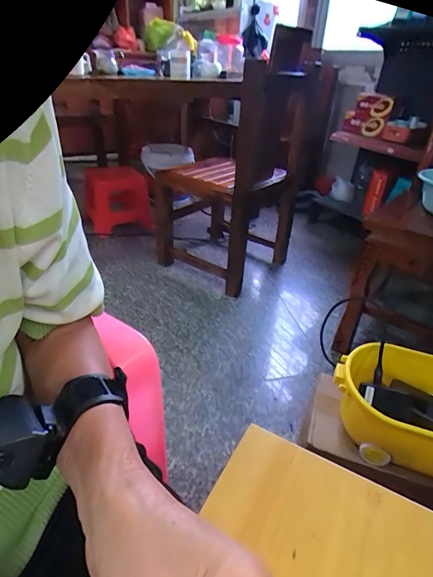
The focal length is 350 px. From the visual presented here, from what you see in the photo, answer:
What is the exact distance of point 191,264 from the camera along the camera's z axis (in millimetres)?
1437

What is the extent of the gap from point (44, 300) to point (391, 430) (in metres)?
0.451

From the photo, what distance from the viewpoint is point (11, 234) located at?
0.214 meters

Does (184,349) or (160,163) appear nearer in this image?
(184,349)

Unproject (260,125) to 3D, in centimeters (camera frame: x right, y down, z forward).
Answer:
(13.5, -50.4, 109.3)

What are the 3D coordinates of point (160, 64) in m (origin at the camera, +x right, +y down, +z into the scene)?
(-0.259, -1.028, 1.625)

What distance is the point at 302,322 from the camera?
1225 millimetres

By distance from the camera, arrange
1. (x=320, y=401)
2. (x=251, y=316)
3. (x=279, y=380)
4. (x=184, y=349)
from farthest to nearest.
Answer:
(x=251, y=316) → (x=184, y=349) → (x=279, y=380) → (x=320, y=401)

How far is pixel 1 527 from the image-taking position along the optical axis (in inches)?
10.27

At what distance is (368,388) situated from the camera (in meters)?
0.527

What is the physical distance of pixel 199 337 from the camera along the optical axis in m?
1.158

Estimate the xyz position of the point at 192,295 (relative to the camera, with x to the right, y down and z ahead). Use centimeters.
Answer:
(-9.2, 2.8, 135.0)

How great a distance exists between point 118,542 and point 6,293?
15.6 cm

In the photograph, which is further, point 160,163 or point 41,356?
point 160,163

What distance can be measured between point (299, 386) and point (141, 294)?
0.681m

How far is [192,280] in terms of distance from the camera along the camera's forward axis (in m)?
1.439

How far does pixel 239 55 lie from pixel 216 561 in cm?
202.8

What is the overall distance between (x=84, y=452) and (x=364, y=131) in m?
1.927

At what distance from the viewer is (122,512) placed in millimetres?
163

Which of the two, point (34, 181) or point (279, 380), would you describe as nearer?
point (34, 181)

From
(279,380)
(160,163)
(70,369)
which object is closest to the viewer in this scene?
(70,369)

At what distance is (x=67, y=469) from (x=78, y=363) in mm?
81

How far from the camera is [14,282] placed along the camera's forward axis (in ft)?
0.741
